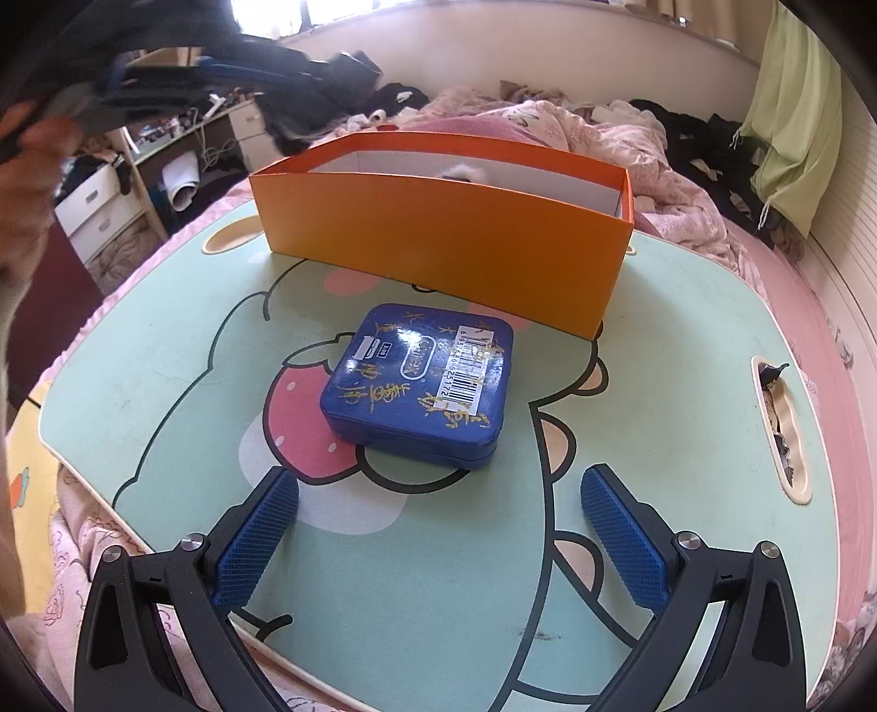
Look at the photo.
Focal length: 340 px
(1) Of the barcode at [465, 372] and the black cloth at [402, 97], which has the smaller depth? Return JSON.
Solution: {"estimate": "barcode"}
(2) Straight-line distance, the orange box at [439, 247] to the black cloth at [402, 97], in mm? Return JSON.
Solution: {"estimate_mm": 1314}
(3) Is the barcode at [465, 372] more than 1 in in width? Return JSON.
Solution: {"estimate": false}
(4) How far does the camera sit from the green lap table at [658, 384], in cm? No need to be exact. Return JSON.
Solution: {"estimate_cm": 14}
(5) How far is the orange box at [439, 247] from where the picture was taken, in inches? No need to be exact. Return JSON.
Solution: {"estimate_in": 6}
